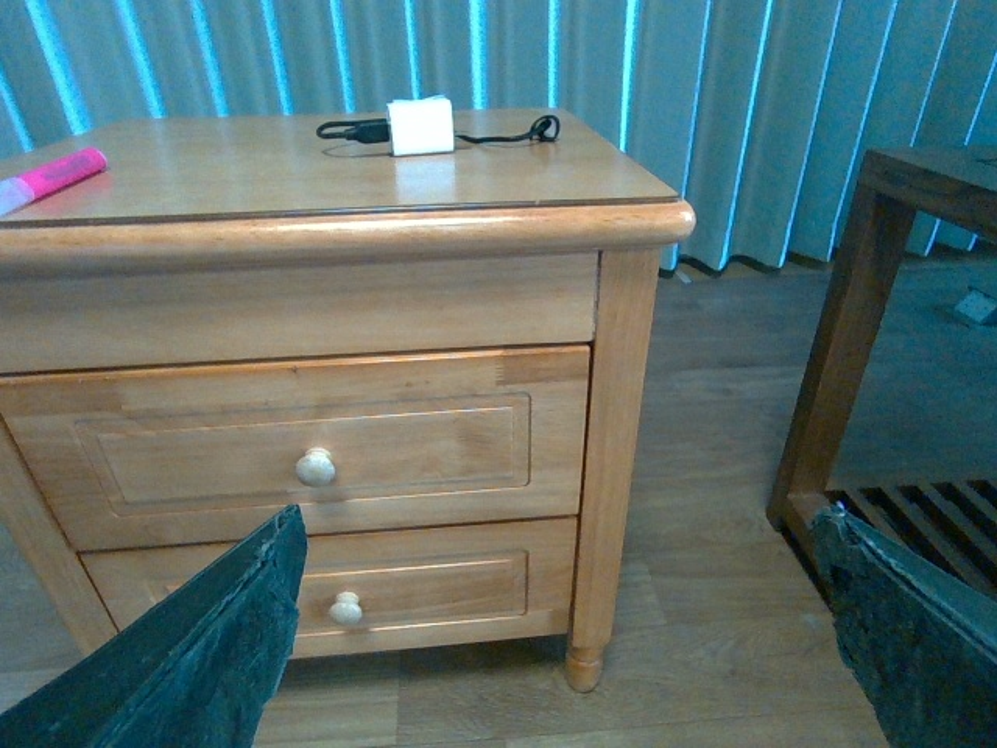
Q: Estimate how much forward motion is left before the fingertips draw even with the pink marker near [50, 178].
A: 31.5 centimeters
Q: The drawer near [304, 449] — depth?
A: 41.8 centimeters
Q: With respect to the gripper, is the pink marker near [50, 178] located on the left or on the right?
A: left
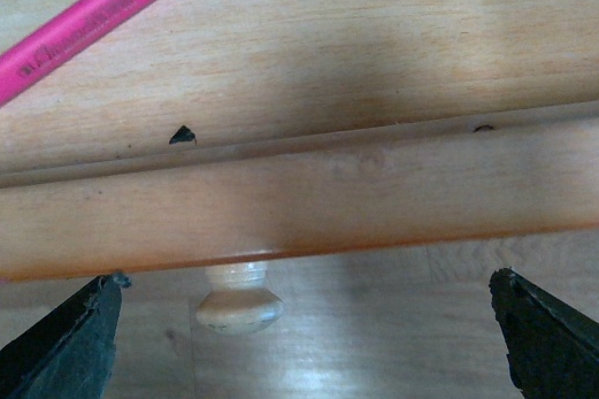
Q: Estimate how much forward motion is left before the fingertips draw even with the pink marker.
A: 11.1 centimeters
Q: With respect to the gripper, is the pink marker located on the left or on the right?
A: left
